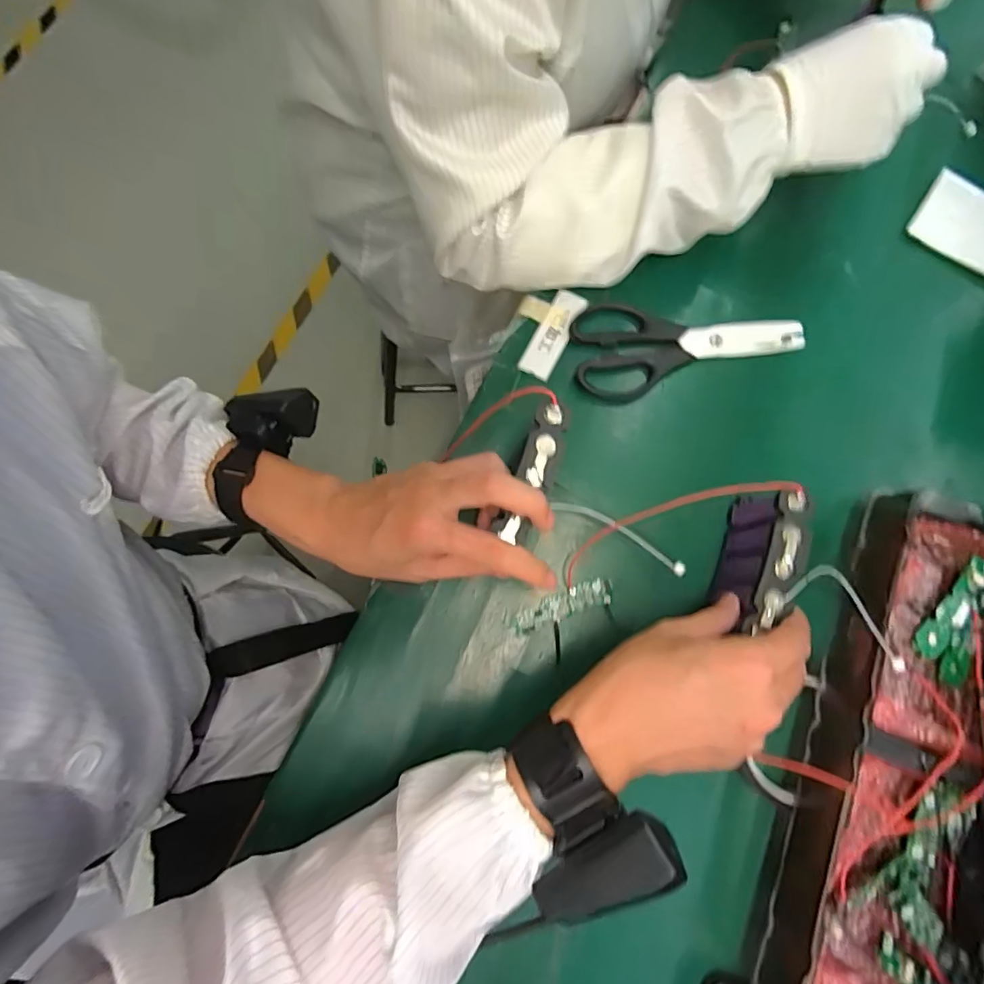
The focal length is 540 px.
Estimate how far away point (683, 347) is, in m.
0.438
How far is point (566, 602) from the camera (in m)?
0.394
